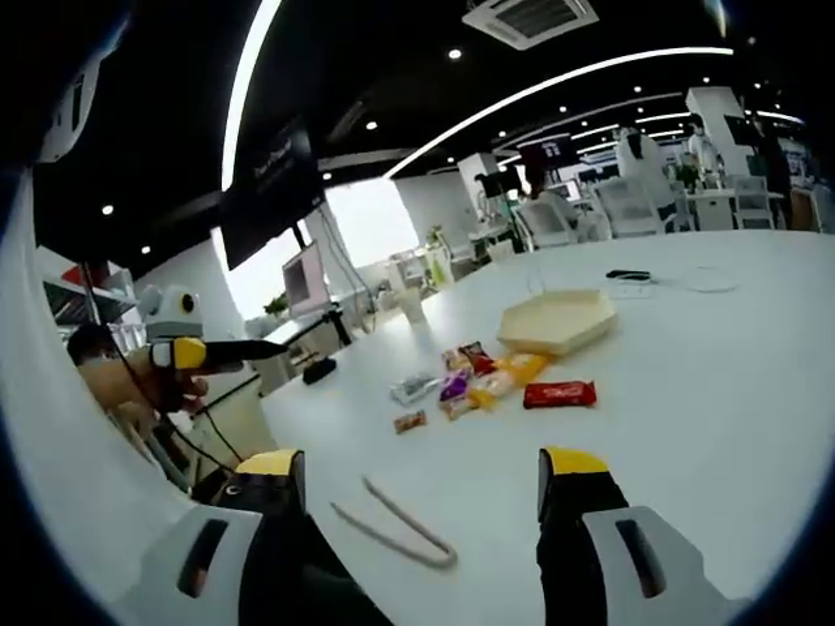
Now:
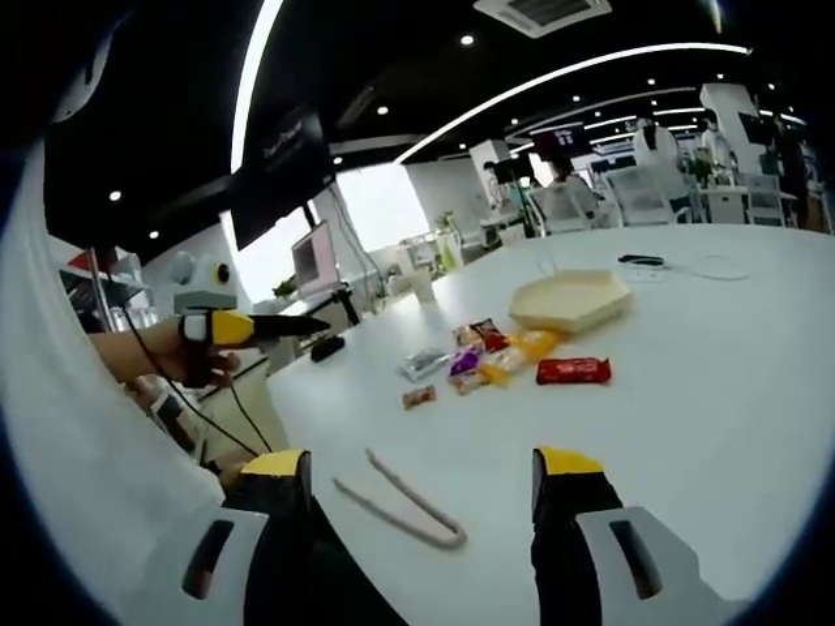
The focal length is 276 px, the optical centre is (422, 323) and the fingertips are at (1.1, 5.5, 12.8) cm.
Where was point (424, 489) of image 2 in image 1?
[419, 514]
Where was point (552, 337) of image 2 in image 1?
[540, 359]
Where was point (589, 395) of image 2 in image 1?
[575, 418]
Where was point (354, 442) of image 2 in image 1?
[349, 467]
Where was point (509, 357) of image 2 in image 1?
[497, 382]
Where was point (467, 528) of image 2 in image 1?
[458, 549]
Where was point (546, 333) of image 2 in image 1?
[533, 356]
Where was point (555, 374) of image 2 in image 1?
[541, 399]
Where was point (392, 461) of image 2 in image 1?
[387, 486]
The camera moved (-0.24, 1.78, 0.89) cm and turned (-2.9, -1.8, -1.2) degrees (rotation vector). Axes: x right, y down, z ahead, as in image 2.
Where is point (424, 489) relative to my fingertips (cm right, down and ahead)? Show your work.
Same point in image 1: (419, 514)
Lens distortion: too large to triangulate
Depth by eye ≈ 20.7 cm
Right of the camera ≈ 0.1 cm
Down from the camera ≈ 14.3 cm
Offset = (right, down, depth) - fingertips = (0.1, 14.3, 20.7) - (1.1, 5.5, 12.8) = (-1.0, 8.8, 7.9) cm
If I closed now, would that point be between the fingertips? no
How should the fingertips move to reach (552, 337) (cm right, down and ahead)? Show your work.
Same point in image 1: (540, 359)
Lens distortion: too large to triangulate
Depth by eye ≈ 33.5 cm
Right of the camera ≈ 17.0 cm
Down from the camera ≈ 1.8 cm
Offset = (right, down, depth) - fingertips = (17.0, 1.8, 33.5) - (1.1, 5.5, 12.8) = (15.9, -3.7, 20.7) cm
If I closed now, would that point be between the fingertips? no
